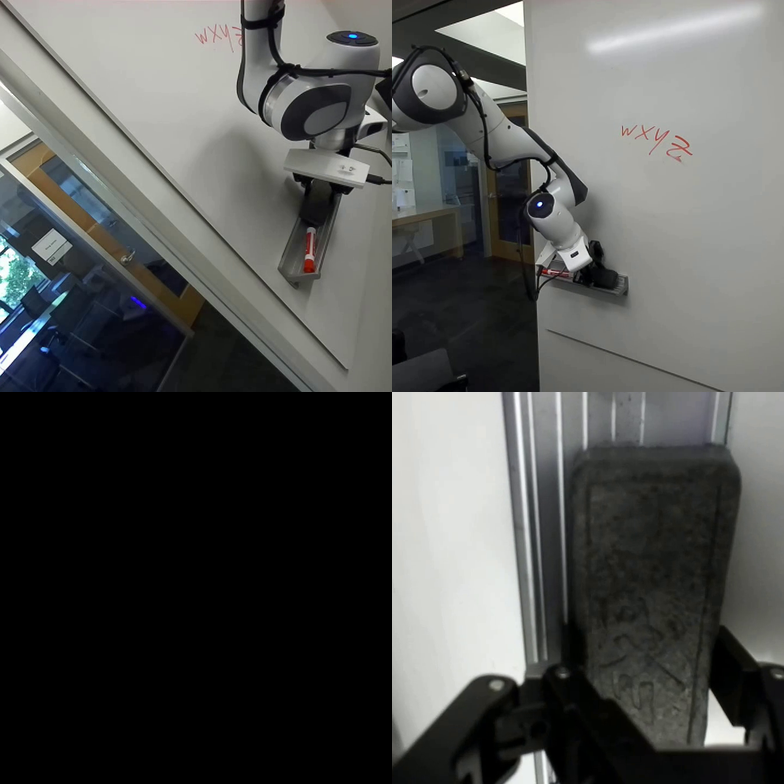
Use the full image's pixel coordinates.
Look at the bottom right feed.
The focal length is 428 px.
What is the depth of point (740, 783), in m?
0.086
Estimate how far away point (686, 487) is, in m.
0.122
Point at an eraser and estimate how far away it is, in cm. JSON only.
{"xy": [656, 538], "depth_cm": 12.8}
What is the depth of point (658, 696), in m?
0.152
